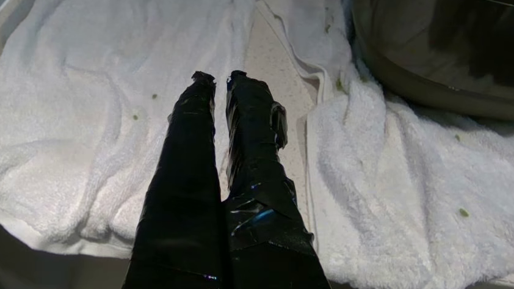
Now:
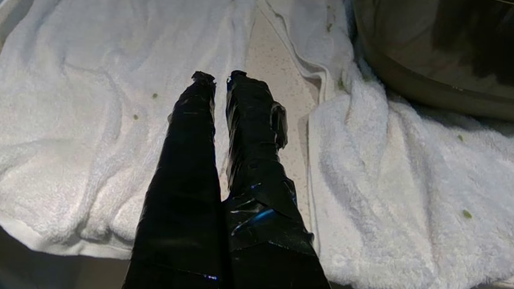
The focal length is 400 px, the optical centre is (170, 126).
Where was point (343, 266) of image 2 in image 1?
[341, 264]
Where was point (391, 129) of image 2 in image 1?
[389, 129]
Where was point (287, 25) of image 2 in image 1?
[285, 27]
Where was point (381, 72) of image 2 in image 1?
[379, 73]
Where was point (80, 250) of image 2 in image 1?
[80, 249]
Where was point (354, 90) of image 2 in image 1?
[352, 91]
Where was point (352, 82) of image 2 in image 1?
[350, 83]
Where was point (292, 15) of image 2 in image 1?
[291, 16]
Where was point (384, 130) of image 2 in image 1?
[382, 130]
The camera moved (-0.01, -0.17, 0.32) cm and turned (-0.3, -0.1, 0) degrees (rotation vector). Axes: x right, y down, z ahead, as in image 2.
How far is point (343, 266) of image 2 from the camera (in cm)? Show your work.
Same point in image 1: (341, 264)
Lens distortion: small
With the camera's turn undone = (341, 264) rotated by (0.3, 0.1, 0) degrees = (342, 262)
Parallax in y = 262 - 266 = -4 px, too small to triangulate
Depth ~ 31.4 cm
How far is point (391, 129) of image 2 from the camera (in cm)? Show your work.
Same point in image 1: (389, 129)
Lens distortion: small
With the camera's turn undone = (389, 129) rotated by (0.3, 0.1, 0) degrees = (390, 127)
Parallax in y = 127 - 129 = -2 px, too small to triangulate
Depth ~ 39.4 cm
